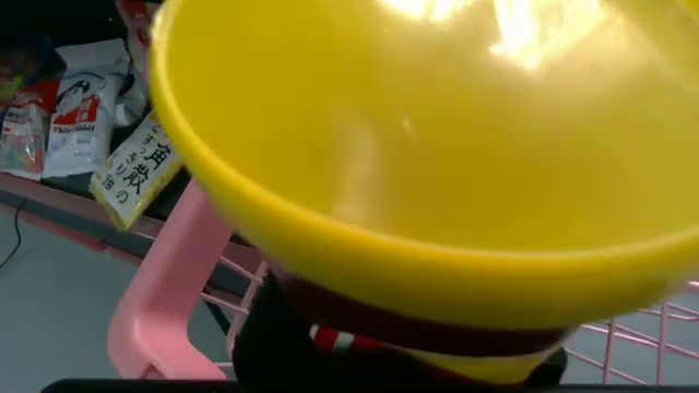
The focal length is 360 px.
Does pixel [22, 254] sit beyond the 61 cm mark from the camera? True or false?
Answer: True.
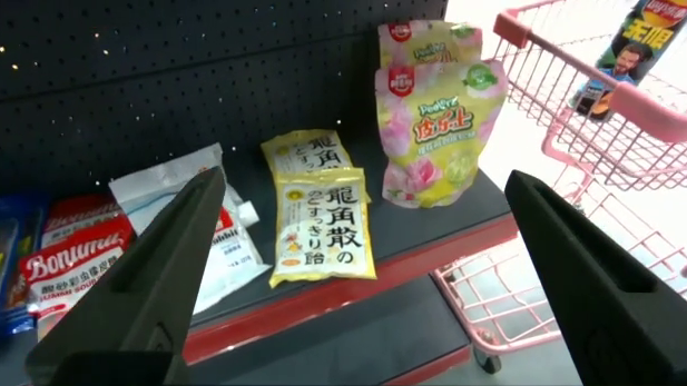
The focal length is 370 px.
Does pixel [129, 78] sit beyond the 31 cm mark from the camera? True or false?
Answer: True.
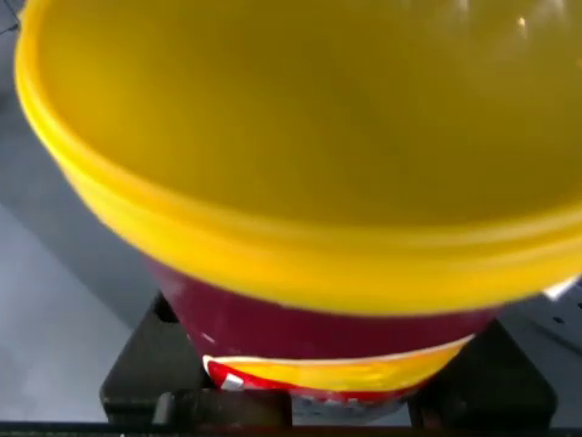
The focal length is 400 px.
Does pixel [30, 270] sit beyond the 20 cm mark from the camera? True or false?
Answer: True.
